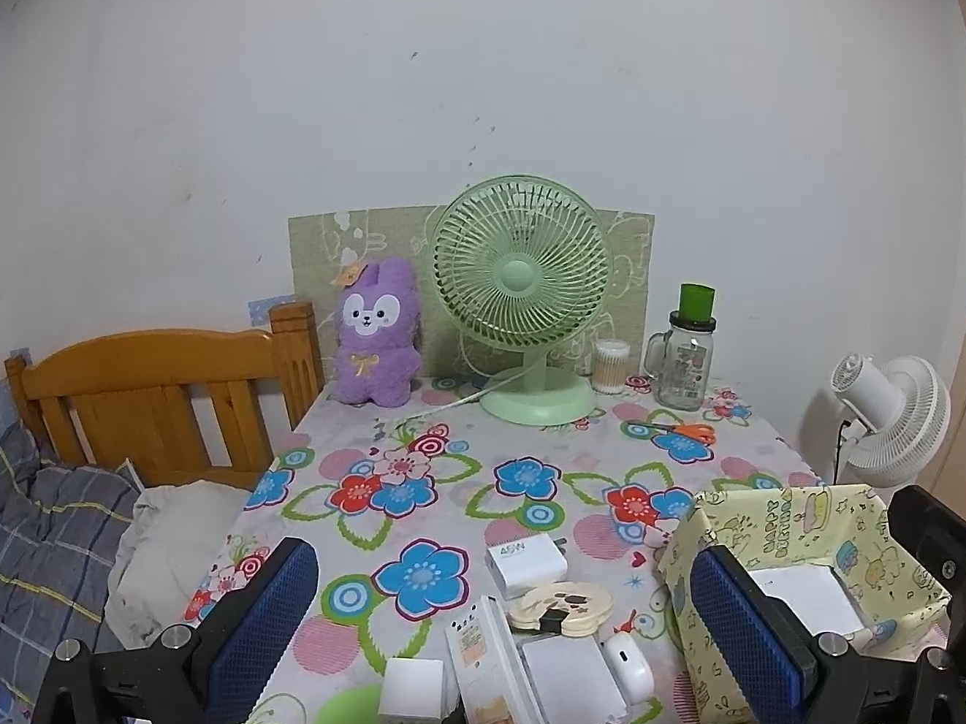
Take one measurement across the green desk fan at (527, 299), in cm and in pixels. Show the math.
Actual span ≈ 19.9 cm
Edges: (435, 289), (599, 308)
Span in the image = √((599 − 435)² + (308 − 289)²) = 165 px
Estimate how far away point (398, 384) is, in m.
0.653
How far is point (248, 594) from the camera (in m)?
0.079
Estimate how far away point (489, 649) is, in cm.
26.8
